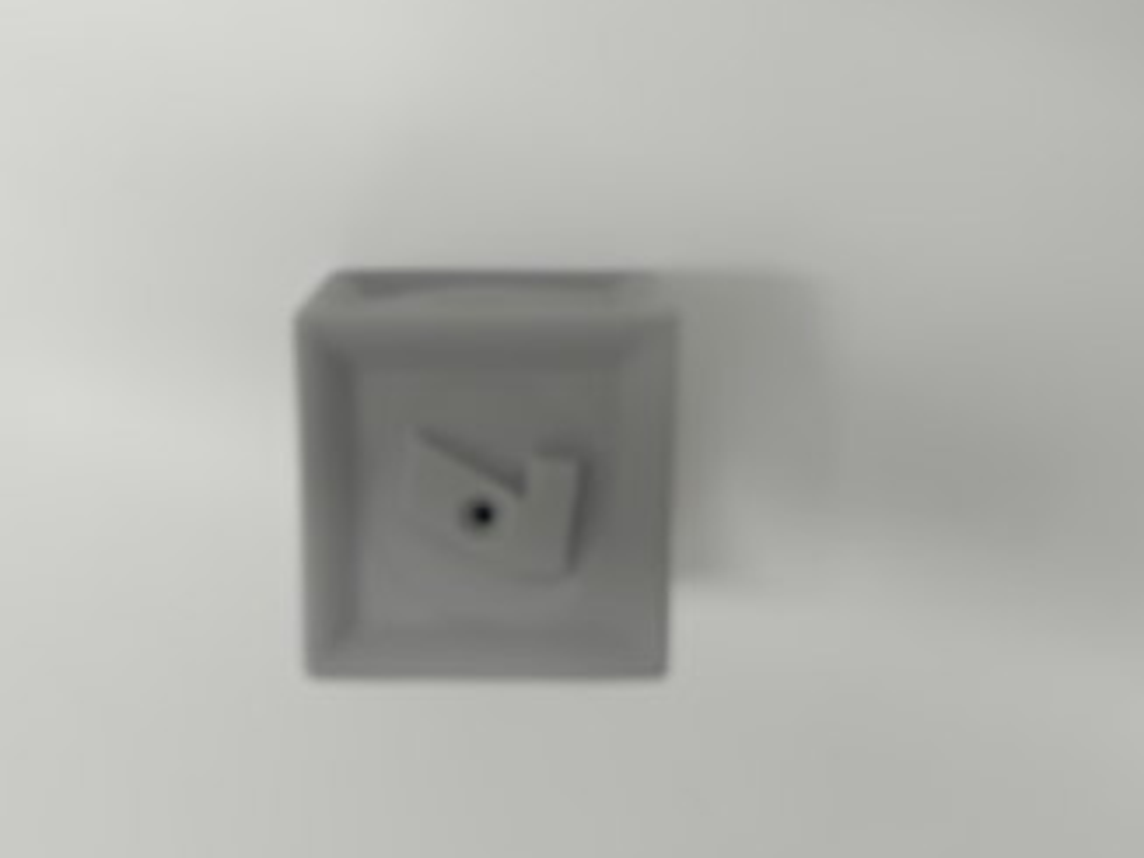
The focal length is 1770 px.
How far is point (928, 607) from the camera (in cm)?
31.5
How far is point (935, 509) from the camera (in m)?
0.31
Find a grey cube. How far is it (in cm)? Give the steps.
Location: (488, 407)
Endpoints: (306, 474), (669, 474)
Apparent size = 669 - 306 = 363 px
Physical size ≈ 5.2 cm
Distance from the camera = focal length × physical size / apparent size = 1770 × 5.2 / 363 = 25.4 cm
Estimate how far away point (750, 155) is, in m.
0.29
